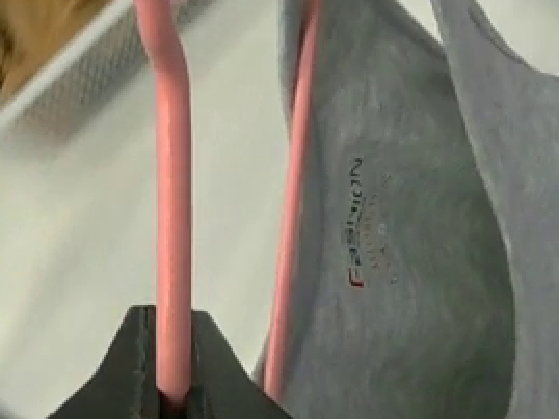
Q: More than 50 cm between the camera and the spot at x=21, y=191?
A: yes
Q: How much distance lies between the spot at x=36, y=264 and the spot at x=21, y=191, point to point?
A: ~7.6 cm
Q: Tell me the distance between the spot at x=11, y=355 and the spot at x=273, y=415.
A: ~61.2 cm
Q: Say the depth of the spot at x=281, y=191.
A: ~62.5 cm
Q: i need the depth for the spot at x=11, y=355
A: ~65.4 cm
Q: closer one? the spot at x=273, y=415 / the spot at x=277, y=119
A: the spot at x=273, y=415
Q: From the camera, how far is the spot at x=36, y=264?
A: ~67.8 cm
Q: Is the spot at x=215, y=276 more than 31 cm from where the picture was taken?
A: yes
